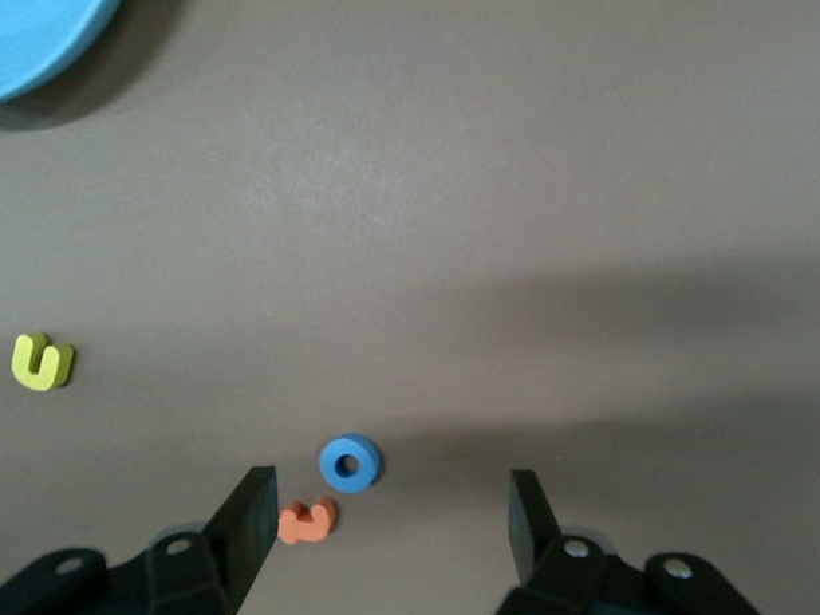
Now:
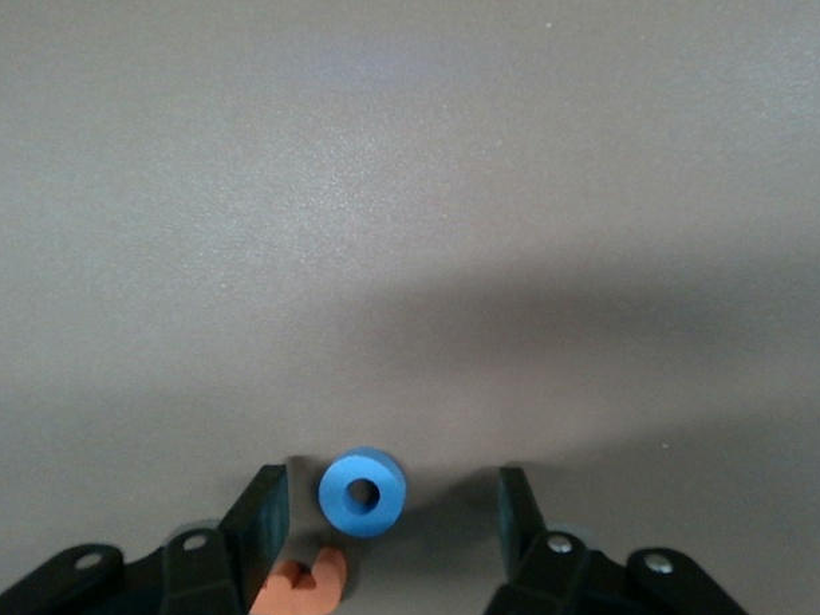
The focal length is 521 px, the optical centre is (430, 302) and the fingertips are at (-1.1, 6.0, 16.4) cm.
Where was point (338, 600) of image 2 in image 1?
[327, 532]
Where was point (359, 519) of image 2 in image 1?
[345, 480]
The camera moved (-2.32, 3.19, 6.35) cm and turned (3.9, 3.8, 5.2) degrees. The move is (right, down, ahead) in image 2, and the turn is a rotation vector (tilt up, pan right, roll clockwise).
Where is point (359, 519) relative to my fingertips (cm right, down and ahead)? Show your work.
In image 1: (345, 480)
Lens distortion: small
Corrected for the turn = (345, 480) rotated by (-3.9, -3.8, -5.2) degrees = (325, 532)
Parallax in x = 325 - 359 = -34 px
Pixels from centre = 325 - 430 = -105 px
Depth = (focal length · move right - pixels from centre · move ahead) / parallax = (521 · (-2.32) - (-105) · 6.35) / (-34) = (-1208.72 - (-666.75)) / (-34) = -541.97 / (-34) = 15.9 cm
Right of the camera = (x - centre x) · depth / focal length = (359 - 430) · 15.9 / 521 = -2.2 cm
Down from the camera = (y - centre y) · depth / focal length = (519 - 302) · 15.9 / 521 = 6.6 cm
From the fingertips = (right, down, depth) - fingertips = (-2.2, 6.6, 15.9) - (-1.1, 6.0, 16.4) = (-1.1, 0.6, -0.5) cm
Is that point where the fingertips would close? yes
